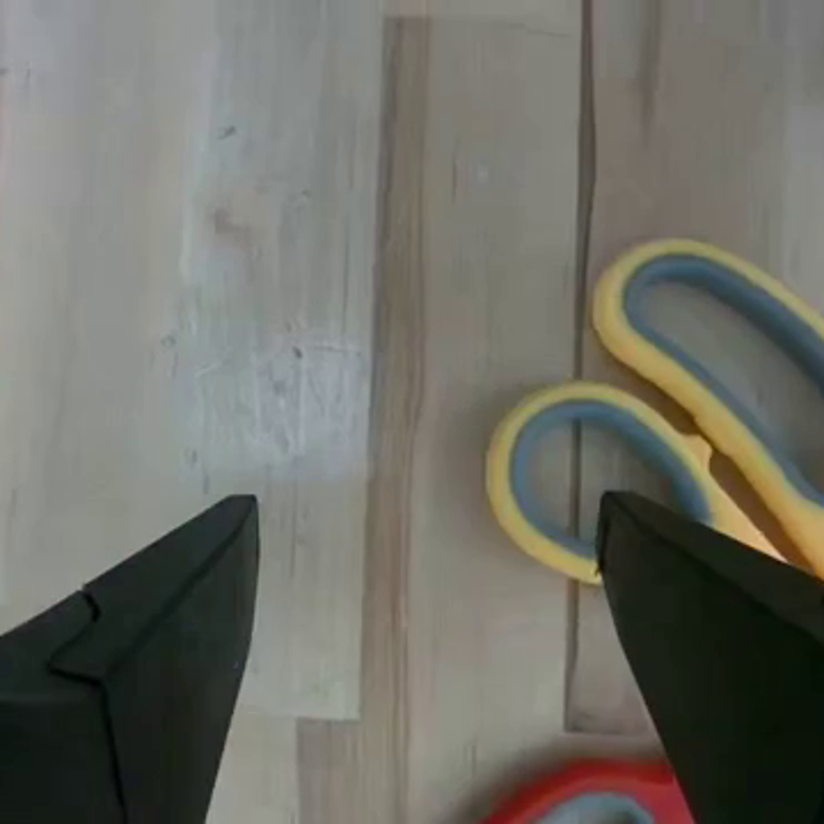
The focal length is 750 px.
Determine whether the gripper is lined up with the red-handled scissors at (x=621, y=788) to a tolerance of 50 mm. Answer in JSON.
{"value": false}

How far ahead of the fingertips, along the gripper's axis, is the red-handled scissors at (x=621, y=788), in mm? Answer in JSON.
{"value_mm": 17}

